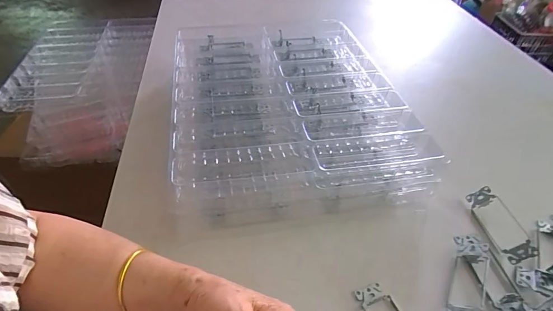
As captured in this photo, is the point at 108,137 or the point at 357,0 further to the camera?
the point at 357,0

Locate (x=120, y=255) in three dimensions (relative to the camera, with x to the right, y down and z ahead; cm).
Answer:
(-15.5, 10.0, 32.8)

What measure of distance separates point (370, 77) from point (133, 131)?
41.4 cm

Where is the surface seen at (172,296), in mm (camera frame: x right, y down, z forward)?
(-94, 127, 298)

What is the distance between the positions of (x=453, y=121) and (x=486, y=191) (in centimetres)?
20.7

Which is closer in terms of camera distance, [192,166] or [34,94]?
[192,166]

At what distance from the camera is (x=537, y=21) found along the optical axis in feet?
5.981

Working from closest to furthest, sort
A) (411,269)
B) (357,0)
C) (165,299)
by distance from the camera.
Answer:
1. (165,299)
2. (411,269)
3. (357,0)

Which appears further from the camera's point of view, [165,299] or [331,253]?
[331,253]

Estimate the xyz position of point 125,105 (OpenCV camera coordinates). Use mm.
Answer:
(-351, -116, 767)

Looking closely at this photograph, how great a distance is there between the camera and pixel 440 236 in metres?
0.431

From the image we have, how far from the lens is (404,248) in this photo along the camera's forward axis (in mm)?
418

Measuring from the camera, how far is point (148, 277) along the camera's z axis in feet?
1.010

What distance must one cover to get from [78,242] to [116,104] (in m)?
0.513

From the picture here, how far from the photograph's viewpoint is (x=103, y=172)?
2.840 ft

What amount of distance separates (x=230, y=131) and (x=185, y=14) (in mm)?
718

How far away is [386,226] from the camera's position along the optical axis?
0.434 metres

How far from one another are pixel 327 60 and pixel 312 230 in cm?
32.1

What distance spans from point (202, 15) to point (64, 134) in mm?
528

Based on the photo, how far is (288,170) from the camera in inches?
16.42

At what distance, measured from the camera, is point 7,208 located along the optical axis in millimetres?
276

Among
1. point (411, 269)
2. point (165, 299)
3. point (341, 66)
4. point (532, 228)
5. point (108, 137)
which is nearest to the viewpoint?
point (165, 299)

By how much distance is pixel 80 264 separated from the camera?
1.060 feet
